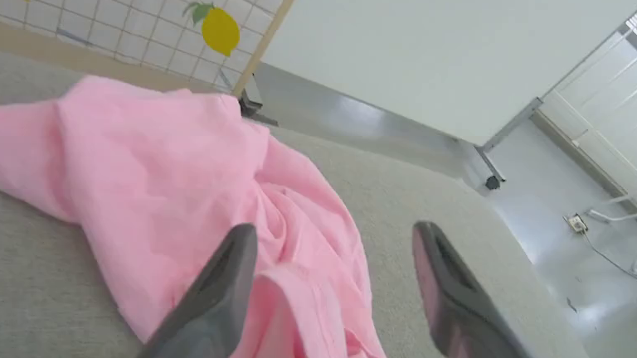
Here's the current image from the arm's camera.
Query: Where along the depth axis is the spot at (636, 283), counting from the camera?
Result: ~2003mm
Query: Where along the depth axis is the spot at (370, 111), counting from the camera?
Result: ~1463mm
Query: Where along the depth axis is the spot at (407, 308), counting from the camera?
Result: ~320mm
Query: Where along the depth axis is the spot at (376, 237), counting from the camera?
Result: ~363mm
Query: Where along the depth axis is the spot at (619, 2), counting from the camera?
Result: ~1314mm
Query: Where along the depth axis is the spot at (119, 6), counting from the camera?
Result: ~712mm
